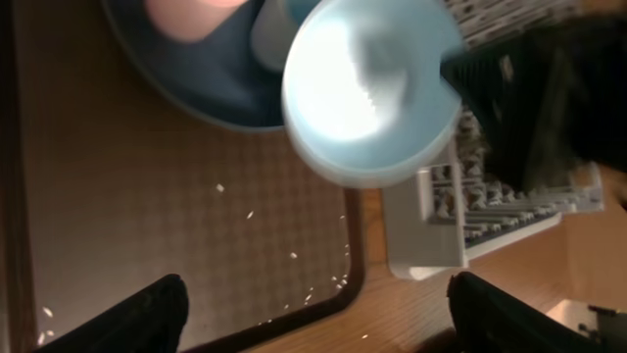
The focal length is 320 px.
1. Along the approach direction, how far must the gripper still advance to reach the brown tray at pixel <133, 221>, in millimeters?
Approximately 131 mm
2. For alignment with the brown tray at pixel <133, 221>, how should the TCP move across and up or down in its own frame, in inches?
Left 5.5 in and down 2.5 in
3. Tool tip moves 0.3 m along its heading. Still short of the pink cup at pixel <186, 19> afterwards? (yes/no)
No
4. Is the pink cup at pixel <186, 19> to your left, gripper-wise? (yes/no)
Yes
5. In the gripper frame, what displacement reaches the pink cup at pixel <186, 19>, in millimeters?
Left 93 mm, up 74 mm and forward 186 mm
